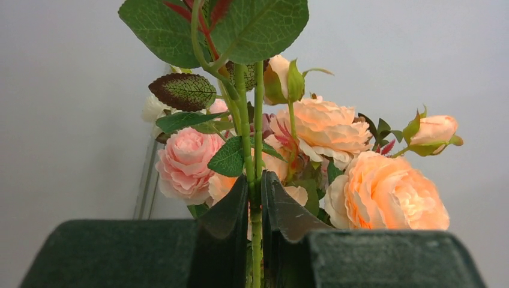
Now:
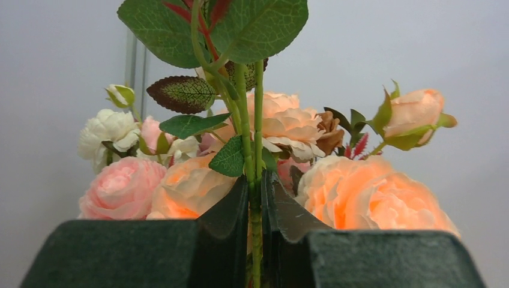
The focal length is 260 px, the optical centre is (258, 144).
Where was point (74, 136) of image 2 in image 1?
[125, 98]
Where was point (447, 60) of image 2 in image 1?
[463, 85]
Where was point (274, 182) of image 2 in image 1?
on the gripper
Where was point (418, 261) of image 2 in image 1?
on the gripper
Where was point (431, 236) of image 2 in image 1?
on the gripper
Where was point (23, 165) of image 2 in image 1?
[88, 117]
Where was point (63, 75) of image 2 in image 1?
[127, 44]
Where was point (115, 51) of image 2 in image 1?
hidden
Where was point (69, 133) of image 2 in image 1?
[122, 95]
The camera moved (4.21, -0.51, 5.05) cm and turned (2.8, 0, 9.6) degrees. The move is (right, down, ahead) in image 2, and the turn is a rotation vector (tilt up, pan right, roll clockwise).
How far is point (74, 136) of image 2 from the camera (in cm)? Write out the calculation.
Match in image 1: (125, 98)
Lens distortion: small
With the camera's turn undone = (125, 98) rotated by (-2.8, 0, -9.6) degrees = (121, 134)
Parallax in x = 121 - 74 = 47 px
Pixels from centre = 121 - 258 = -137 px
Depth = (focal length * move right - pixels from centre * move ahead) / parallax = (260 * 4.21 - (-137) * 5.05) / 47 = (1094.6 - (-691.85)) / 47 = 1786.45 / 47 = 38.0 cm
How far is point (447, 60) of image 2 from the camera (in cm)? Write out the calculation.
Match in image 1: (463, 85)
Lens distortion: small
With the camera's turn undone = (463, 85) rotated by (-2.8, 0, -9.6) degrees = (449, 65)
Parallax in y = 65 - 60 = 5 px, too small to triangulate
Depth by eye ≈ 47.1 cm
